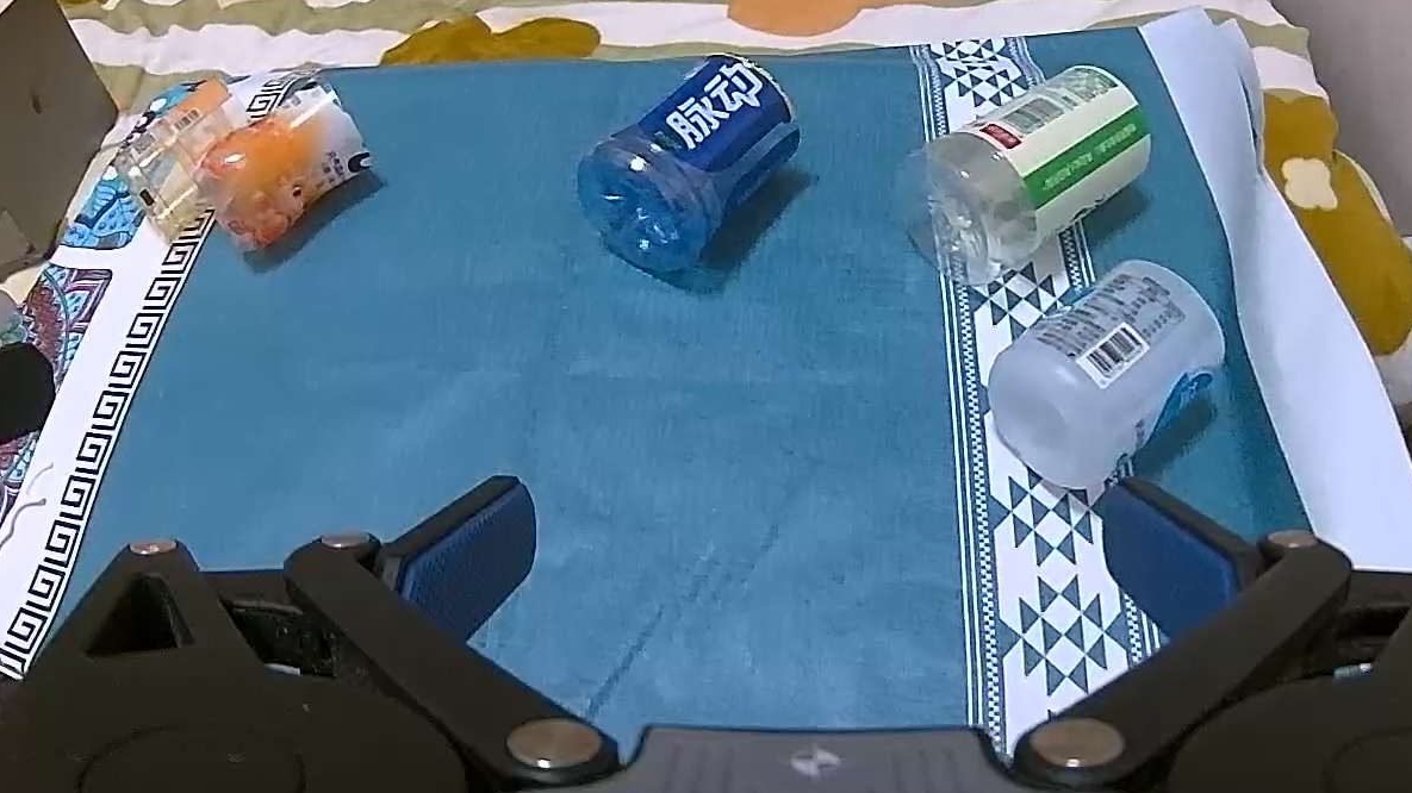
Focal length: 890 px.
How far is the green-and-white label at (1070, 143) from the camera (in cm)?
39.1
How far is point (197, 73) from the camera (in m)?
0.821
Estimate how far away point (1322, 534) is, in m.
0.260
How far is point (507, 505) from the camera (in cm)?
12.1
